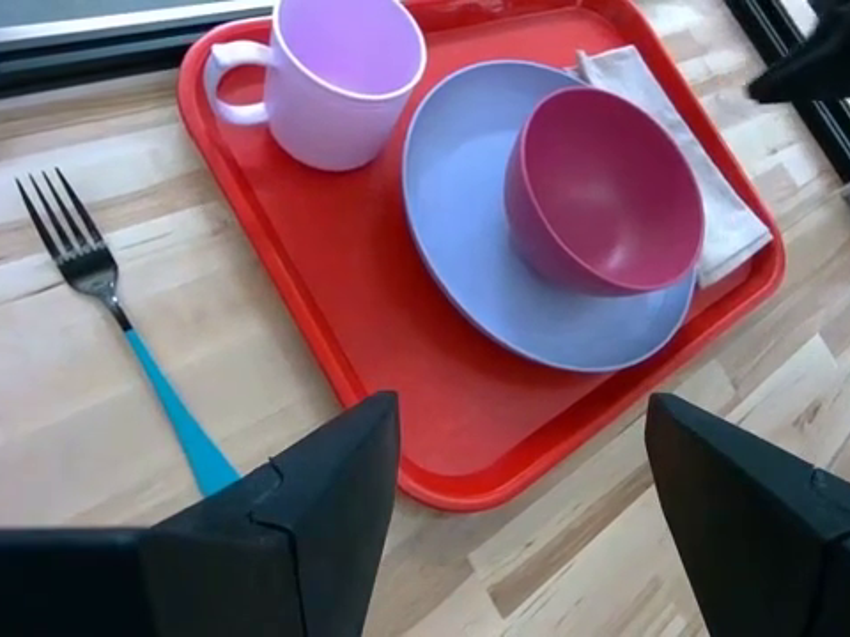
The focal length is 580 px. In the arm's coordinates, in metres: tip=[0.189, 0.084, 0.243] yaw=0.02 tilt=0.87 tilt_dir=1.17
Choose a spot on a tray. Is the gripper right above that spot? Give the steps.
Tray: pixel (502, 414)
Where the gripper would land: (302, 529)
Gap right in the picture ≈ 0.123 m
Gap up in the picture ≈ 0.077 m
Picture right, in the arm's axes = (cos(yaw), sin(yaw)) = (cos(0.02), sin(0.02)) = (1.000, 0.020)
Picture up, in the arm's axes = (-sin(yaw), cos(yaw)) = (-0.020, 1.000)
Move = gap right × picture right + gap up × picture up = 0.123 × (1.000, 0.020) + 0.077 × (-0.020, 1.000) = (0.121, 0.079) m
New position = tip + move = (0.189, 0.084) + (0.121, 0.079) = (0.310, 0.163) m
Length of the move = √(0.121² + 0.079²) = 0.145 m
Lined up (within 0.02 m)? 0.145 ≥ 0.02, so no
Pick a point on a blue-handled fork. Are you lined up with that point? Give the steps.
Blue-handled fork: pixel (80, 253)
Where the gripper would land: (302, 529)
Gap right in the picture ≈ -0.137 m
Gap up in the picture ≈ 0.137 m
Picture right, in the arm's axes = (cos(yaw), sin(yaw)) = (cos(0.02), sin(0.02)) = (1.000, 0.020)
Picture up, in the arm's axes = (-sin(yaw), cos(yaw)) = (-0.020, 1.000)
Move = gap right × picture right + gap up × picture up = -0.137 × (1.000, 0.020) + 0.137 × (-0.020, 1.000) = (-0.140, 0.134) m
New position = tip + move = (0.189, 0.084) + (-0.140, 0.134) = (0.049, 0.218) m
Length of the move = √((-0.140)² + 0.134²) = 0.194 m
Lined up (within 0.02 m)? 0.194 ≥ 0.02, so no
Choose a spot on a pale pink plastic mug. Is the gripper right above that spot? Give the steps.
Pale pink plastic mug: pixel (340, 55)
Where the gripper would land: (302, 529)
Gap right in the picture ≈ -0.021 m (as if seen from straight overhead; perspective puts the point's pixel right of the landing spot)
Gap up in the picture ≈ 0.282 m
Picture right, in the arm's axes = (cos(yaw), sin(yaw)) = (cos(0.02), sin(0.02)) = (1.000, 0.020)
Picture up, in the arm's axes = (-sin(yaw), cos(yaw)) = (-0.020, 1.000)
Move = gap right × picture right + gap up × picture up = -0.021 × (1.000, 0.020) + 0.282 × (-0.020, 1.000) = (-0.027, 0.282) m
New position = tip + move = (0.189, 0.084) + (-0.027, 0.282) = (0.162, 0.366) m
Length of the move = √((-0.027)² + 0.282²) = 0.283 m
Lined up (within 0.02 m)? 0.283 ≥ 0.02, so no
